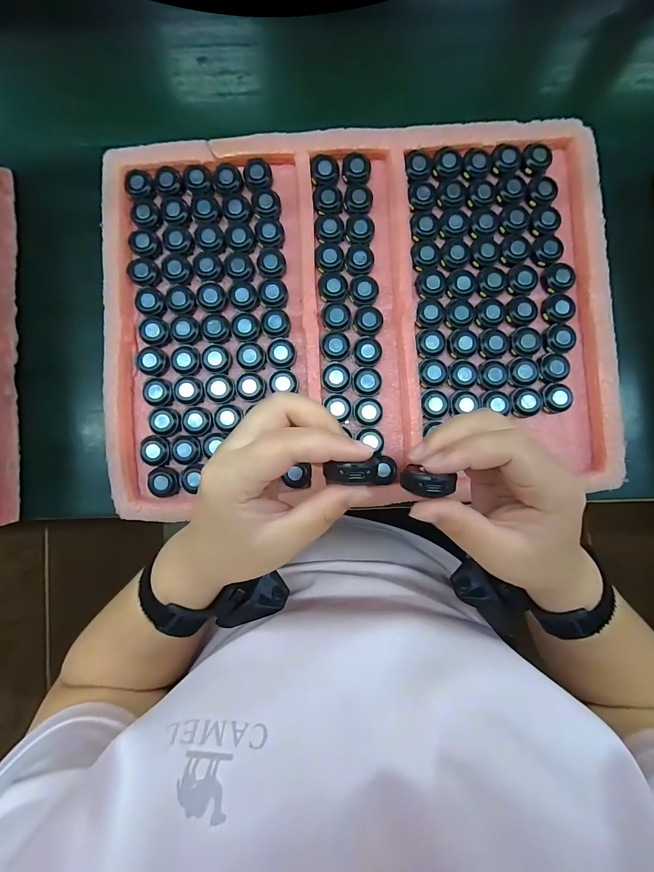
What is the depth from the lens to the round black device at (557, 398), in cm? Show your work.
Edges: (542, 398), (573, 398)
Physical size across the line of sight ≈ 3.0 cm
Apparent size = 573 − 542 = 31 px
Focal length ≈ 340 px
Distance = focal length × physical size / apparent size = 340 × 3.0 / 31 = 32.9 cm
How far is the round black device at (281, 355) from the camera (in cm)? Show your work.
Edges: (281, 338), (281, 368)
Physical size across the line of sight ≈ 3.0 cm
Apparent size = 368 − 338 = 30 px
Distance = focal length × physical size / apparent size = 340 × 3.0 / 30 = 34.0 cm
